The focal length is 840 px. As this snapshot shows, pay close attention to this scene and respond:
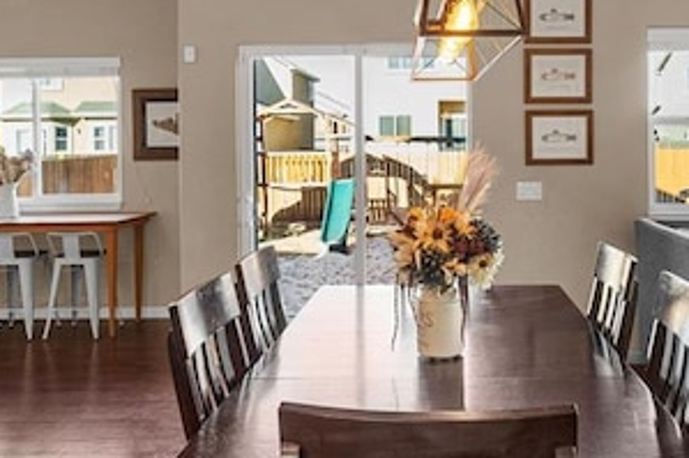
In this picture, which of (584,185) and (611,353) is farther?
(584,185)

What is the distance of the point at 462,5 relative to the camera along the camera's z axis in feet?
7.31

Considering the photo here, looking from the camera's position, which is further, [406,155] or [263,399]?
[406,155]

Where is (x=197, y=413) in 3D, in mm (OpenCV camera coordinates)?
(-307, 387, 1881)

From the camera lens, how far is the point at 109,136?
6945 mm

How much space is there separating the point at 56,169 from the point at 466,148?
3571mm

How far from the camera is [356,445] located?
1.07 meters

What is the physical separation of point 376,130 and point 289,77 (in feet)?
2.14

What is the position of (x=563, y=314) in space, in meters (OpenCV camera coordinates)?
(0.71, 0.27, 2.69)

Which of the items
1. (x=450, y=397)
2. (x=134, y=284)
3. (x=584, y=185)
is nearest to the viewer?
(x=450, y=397)

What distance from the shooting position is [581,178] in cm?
510

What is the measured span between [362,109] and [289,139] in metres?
0.52

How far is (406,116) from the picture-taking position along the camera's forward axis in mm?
5286

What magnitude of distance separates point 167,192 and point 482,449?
604 centimetres

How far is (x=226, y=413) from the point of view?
184 centimetres

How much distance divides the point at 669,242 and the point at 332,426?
3502 mm

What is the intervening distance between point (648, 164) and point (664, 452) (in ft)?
12.8

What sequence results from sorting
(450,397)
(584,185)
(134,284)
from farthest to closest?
(134,284), (584,185), (450,397)

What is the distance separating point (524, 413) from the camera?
106 cm

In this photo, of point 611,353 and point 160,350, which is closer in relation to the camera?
point 611,353

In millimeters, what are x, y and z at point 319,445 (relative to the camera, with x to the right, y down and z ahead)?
(-28, 267, 1086)

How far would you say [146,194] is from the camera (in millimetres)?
6895

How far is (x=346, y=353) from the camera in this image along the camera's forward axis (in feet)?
7.61
